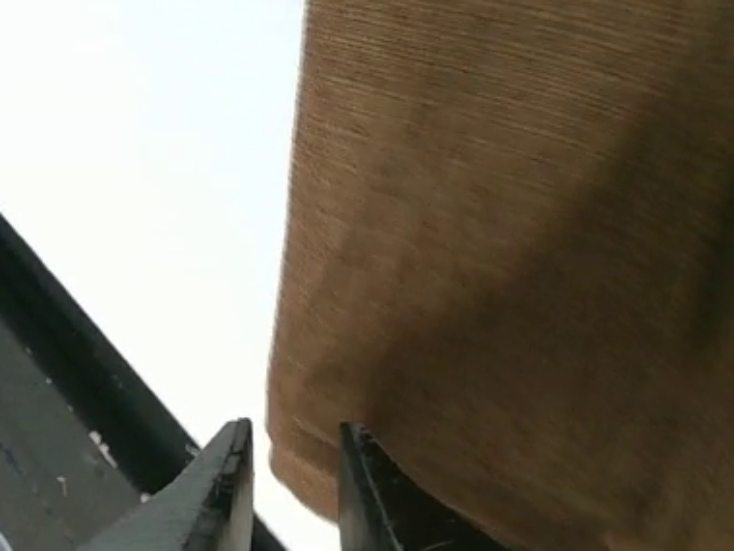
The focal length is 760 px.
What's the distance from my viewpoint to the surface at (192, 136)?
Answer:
18.7 cm
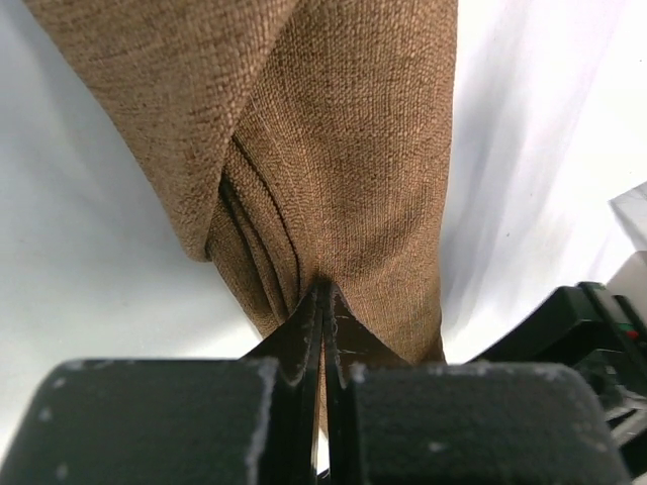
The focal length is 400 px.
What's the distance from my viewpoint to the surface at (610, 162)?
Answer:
31.0 cm
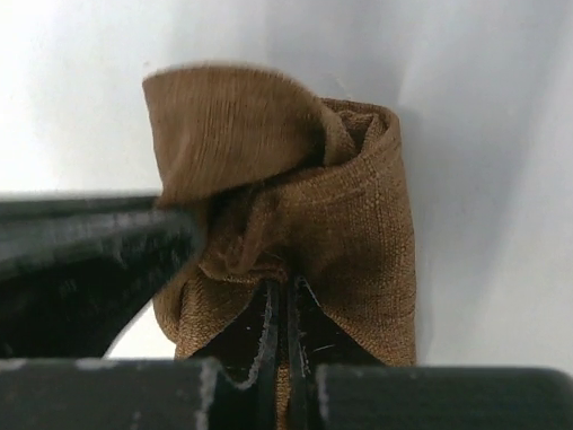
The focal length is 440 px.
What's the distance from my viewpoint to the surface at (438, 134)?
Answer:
13.0 cm
